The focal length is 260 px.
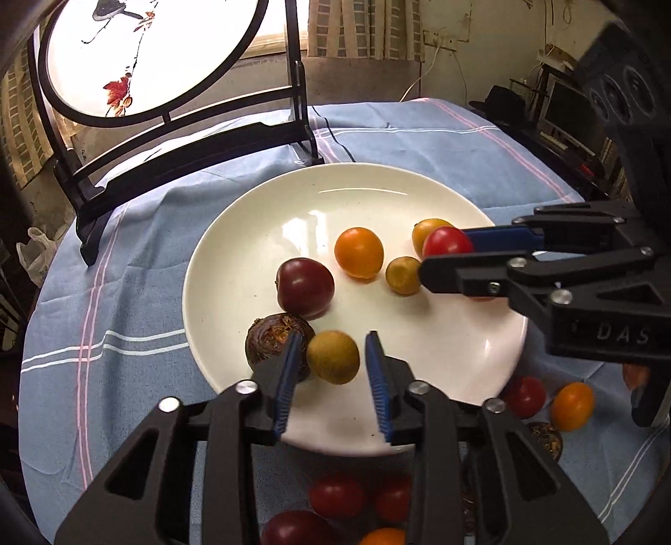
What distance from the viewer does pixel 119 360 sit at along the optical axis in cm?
14.9

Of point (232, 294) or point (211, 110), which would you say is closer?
point (232, 294)

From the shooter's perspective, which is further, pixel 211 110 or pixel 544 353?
pixel 211 110

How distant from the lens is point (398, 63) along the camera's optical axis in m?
0.763

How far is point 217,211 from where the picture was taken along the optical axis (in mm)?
271

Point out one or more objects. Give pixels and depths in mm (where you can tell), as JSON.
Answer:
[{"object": "orange tomato", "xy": [358, 252], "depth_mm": 178}, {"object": "round painted screen", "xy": [159, 54]}, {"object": "brown water chestnut", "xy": [273, 337]}, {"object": "small yellow-green fruit", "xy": [334, 356], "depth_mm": 107}, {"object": "white plate", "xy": [377, 196], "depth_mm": 250}, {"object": "dark red tomato", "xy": [305, 286], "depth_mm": 156}]

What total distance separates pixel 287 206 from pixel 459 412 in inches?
8.74

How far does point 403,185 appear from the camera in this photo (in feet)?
0.802

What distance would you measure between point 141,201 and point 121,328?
223 millimetres

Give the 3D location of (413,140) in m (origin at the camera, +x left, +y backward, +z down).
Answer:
(-0.135, -0.371, -0.224)

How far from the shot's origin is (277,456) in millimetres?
125

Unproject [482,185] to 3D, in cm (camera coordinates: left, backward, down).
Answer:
(-20.6, -29.3, -12.3)

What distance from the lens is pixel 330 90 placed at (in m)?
0.830

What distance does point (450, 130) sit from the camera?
1.341ft

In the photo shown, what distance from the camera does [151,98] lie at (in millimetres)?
193

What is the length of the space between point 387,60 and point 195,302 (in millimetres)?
1110

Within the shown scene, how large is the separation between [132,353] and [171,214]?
177mm

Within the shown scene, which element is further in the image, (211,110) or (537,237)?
(211,110)
